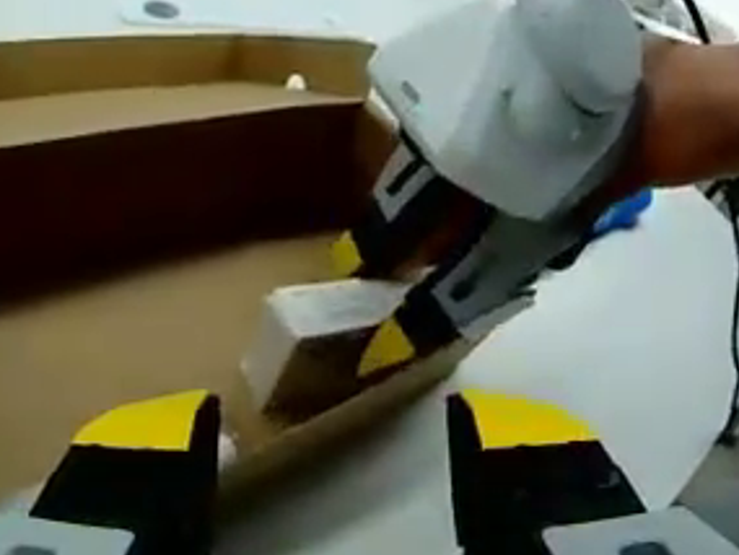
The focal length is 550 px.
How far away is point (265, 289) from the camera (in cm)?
31.1

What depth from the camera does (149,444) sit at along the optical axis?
8.7 cm

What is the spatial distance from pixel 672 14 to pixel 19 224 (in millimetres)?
4671

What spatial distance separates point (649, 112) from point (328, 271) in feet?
0.712

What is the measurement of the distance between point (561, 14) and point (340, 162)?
23.7 cm

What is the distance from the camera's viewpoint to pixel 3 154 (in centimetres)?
18.7

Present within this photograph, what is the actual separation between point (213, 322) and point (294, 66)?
0.656ft

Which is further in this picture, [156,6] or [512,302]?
[156,6]

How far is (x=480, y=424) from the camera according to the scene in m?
0.104

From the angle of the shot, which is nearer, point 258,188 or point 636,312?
point 258,188

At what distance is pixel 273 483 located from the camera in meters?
0.243

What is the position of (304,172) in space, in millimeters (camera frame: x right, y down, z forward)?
(-40, -64, 330)

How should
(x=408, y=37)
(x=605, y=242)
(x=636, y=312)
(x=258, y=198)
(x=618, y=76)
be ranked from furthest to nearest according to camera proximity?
(x=605, y=242), (x=636, y=312), (x=258, y=198), (x=408, y=37), (x=618, y=76)

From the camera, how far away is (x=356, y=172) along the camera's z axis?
0.340m

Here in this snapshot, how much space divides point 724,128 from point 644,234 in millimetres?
428

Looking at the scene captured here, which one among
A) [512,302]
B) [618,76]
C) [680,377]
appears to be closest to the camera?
[618,76]

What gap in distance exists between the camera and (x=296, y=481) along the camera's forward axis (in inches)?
9.77

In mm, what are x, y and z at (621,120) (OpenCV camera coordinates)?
(75, -43, 145)

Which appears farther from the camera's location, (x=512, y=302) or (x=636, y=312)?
(x=636, y=312)

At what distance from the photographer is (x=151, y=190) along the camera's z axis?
10.23 inches

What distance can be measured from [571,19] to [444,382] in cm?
24.3

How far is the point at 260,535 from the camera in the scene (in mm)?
224

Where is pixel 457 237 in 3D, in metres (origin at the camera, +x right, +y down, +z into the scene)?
(0.040, -0.018, 0.250)
